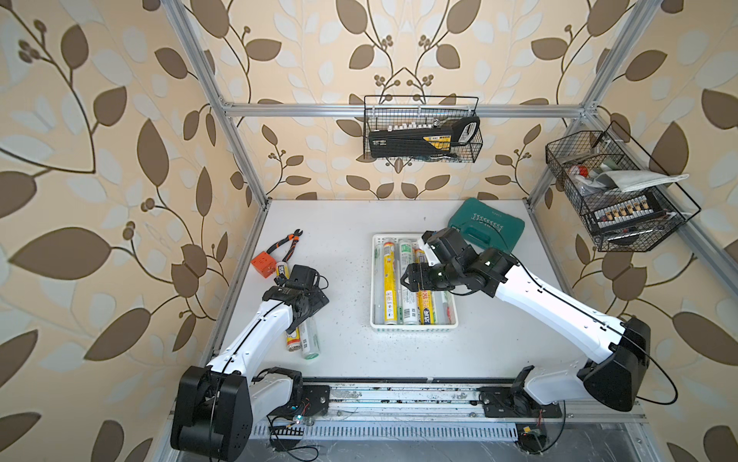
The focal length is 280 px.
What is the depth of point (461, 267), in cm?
56.5
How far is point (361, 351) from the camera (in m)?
0.844
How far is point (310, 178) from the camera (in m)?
1.175
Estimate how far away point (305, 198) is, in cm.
125.9
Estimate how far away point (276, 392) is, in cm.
58.7
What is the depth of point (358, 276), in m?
1.000
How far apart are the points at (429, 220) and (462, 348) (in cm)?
51.3
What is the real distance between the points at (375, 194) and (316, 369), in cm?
72.1
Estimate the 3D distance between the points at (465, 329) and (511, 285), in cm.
44.8
